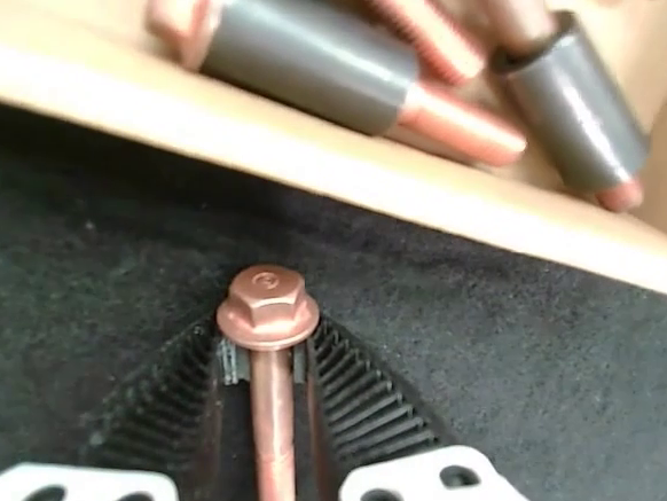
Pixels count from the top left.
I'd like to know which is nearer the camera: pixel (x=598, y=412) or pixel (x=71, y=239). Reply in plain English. Of pixel (x=598, y=412) and pixel (x=71, y=239), nearest the camera position is pixel (x=71, y=239).
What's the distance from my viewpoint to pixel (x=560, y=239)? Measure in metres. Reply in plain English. The camera sees pixel (x=560, y=239) at a depth of 0.08 m.
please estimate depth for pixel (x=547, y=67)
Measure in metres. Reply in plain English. The scene depth at pixel (x=547, y=67) is 0.10 m.
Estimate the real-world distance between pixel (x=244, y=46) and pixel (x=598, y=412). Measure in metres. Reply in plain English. Pixel (x=598, y=412) lies at a distance from pixel (x=244, y=46) of about 0.14 m.
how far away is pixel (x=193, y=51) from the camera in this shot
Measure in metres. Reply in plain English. From the lens, pixel (x=193, y=51) is about 0.08 m away.
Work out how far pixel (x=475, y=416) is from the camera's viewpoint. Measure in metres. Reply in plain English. Pixel (x=475, y=416) sits 0.14 m from the camera.
